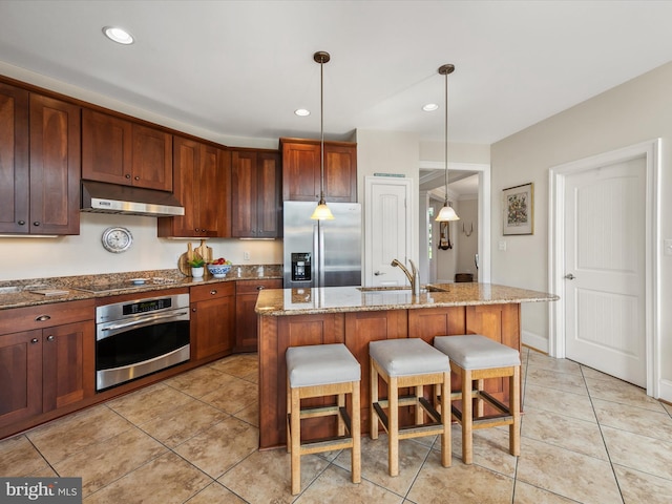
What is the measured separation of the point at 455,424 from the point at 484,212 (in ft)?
9.77

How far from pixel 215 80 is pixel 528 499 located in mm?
3481

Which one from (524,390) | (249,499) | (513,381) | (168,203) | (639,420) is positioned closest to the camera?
(249,499)

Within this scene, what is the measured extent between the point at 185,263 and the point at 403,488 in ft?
10.4

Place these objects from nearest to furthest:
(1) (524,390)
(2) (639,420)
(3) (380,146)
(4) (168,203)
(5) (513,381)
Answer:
(5) (513,381) → (2) (639,420) → (1) (524,390) → (4) (168,203) → (3) (380,146)

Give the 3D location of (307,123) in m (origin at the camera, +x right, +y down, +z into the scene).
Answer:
(-0.33, -1.48, 3.50)

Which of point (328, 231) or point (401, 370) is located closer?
point (401, 370)

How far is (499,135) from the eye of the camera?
3.92 metres

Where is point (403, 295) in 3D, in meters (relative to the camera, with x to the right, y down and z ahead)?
(0.48, 0.31, 2.17)

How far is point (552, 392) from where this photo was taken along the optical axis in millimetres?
2551

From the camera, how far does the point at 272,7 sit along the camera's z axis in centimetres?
180

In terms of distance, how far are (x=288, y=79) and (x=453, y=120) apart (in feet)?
6.28

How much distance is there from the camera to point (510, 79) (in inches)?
102

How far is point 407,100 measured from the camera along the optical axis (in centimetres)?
295

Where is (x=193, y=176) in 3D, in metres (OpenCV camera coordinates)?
(-1.56, -0.82, 3.33)

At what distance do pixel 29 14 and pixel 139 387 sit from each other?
274 centimetres

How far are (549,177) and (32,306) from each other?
4710 millimetres

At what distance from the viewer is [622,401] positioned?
94.1 inches

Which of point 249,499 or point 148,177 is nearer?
point 249,499

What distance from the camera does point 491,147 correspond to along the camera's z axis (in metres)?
4.21

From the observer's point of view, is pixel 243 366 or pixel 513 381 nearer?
pixel 513 381

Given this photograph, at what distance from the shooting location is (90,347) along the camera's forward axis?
231 cm

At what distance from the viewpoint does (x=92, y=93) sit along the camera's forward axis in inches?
110
